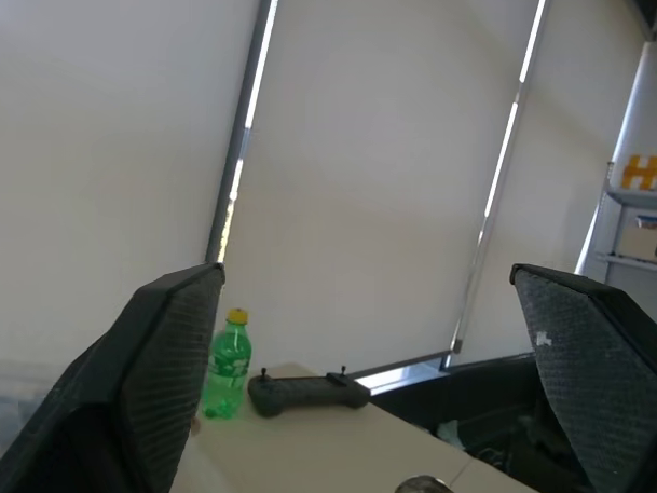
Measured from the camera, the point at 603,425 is 7.1 centimetres away.
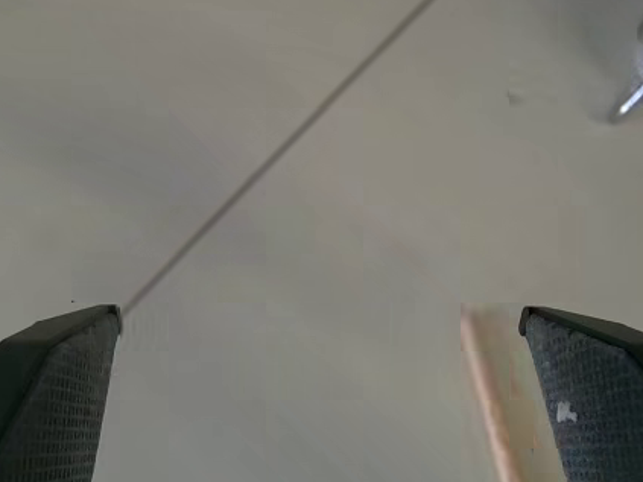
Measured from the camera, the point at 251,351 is 16.3 centimetres away.
